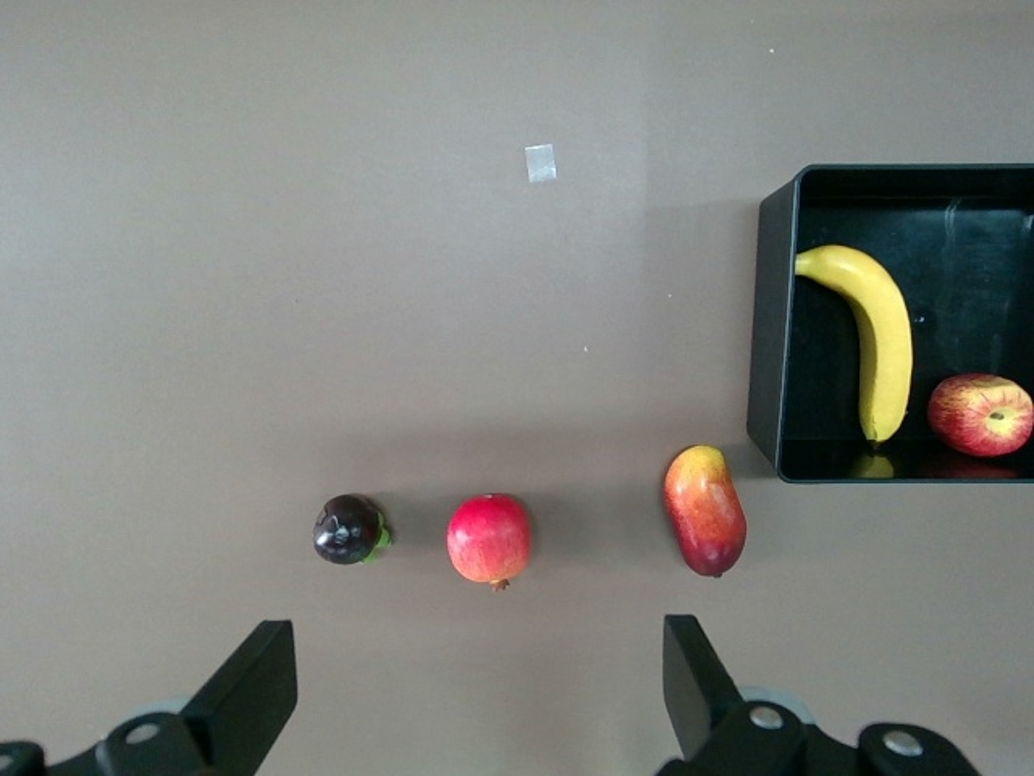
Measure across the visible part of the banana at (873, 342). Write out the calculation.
Real span ~ 16.3 cm
Edges: (832, 245), (904, 414)
Span in the image = sqrt((904 - 832)**2 + (414 - 245)**2) = 184 px
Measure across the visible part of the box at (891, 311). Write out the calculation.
Real span ~ 24.1 cm
Edges: (891, 165), (891, 480)
Span in the image = 480 - 165 = 315 px
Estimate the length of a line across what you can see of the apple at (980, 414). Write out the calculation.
Real span ~ 7.0 cm
Edges: (980, 374), (980, 456)
Span in the image = 456 - 374 = 82 px
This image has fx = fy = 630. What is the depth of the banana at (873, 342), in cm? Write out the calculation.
Depth = focal length * real span / span in the image = 630 * 16.3 / 184 = 55.8 cm
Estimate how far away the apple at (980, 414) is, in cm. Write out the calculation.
Depth = focal length * real span / span in the image = 630 * 7.0 / 82 = 53.8 cm
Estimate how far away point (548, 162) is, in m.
0.546
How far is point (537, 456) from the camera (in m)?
0.591
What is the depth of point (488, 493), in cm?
59.9
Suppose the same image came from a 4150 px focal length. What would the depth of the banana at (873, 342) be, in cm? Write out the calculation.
Depth = focal length * real span / span in the image = 4150 * 16.3 / 184 = 367.6 cm
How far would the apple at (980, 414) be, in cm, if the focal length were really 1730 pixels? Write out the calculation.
Depth = focal length * real span / span in the image = 1730 * 7.0 / 82 = 147.7 cm
